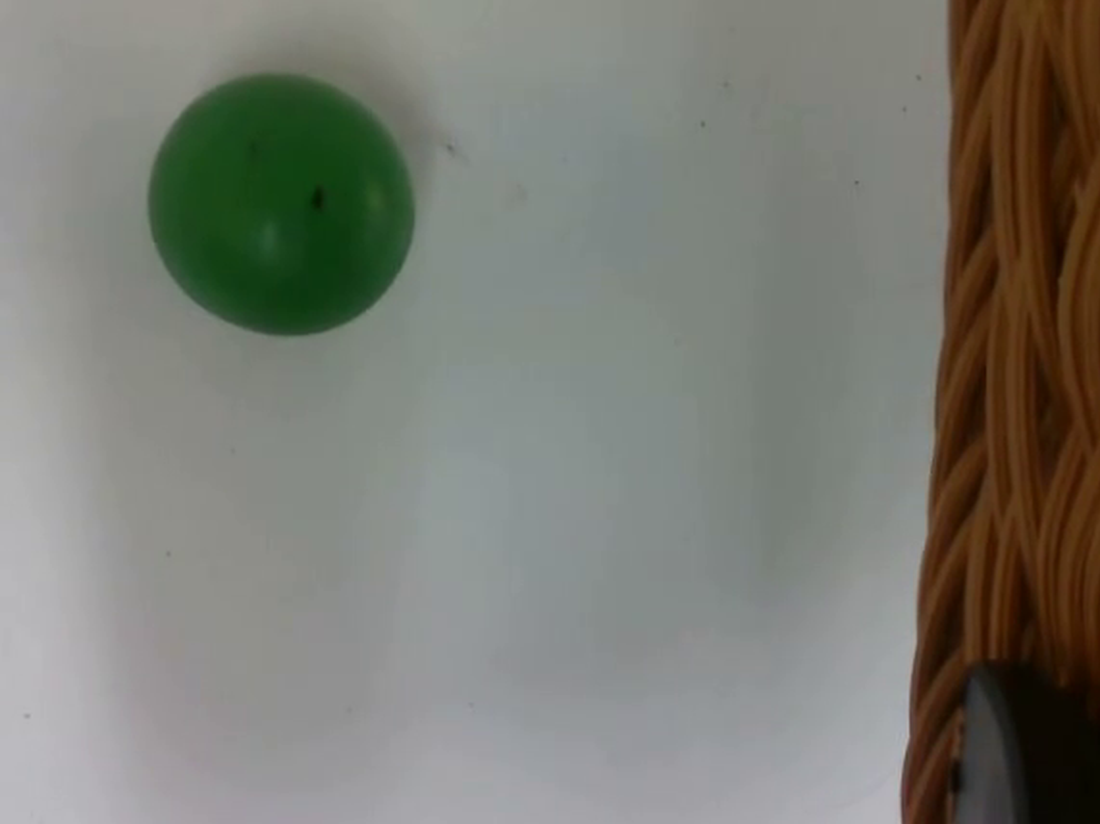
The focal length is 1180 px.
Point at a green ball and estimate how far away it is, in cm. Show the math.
Location: (282, 205)
Edges: (226, 318), (339, 90)
Size in pixels = √((339 - 226)² + (318 - 90)²) = 254 px
True size ≈ 4.3 cm
Distance from the camera = focal length · true size / size in pixels = 1180 · 4.3 / 254 = 20.0 cm
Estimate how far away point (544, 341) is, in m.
0.258
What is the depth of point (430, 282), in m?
0.243
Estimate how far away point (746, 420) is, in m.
0.290
